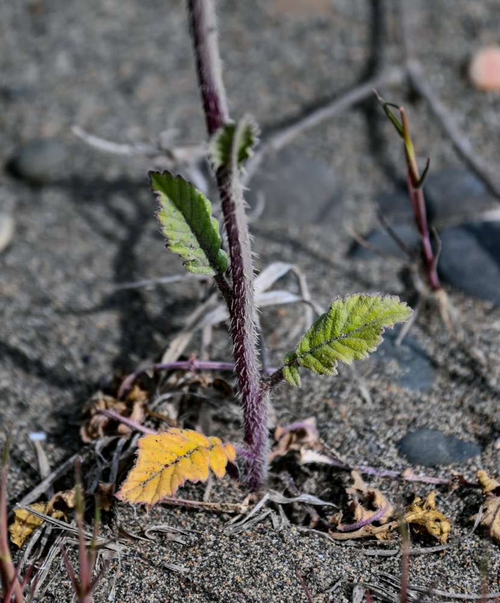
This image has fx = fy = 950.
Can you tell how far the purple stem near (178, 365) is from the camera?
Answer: about 0.320 meters
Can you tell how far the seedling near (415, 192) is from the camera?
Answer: about 0.326 meters
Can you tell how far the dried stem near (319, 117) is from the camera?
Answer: about 0.458 meters
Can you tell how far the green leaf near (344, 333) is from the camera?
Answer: about 0.266 meters
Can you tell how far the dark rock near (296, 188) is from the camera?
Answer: about 0.437 meters
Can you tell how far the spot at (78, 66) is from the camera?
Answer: about 0.512 meters
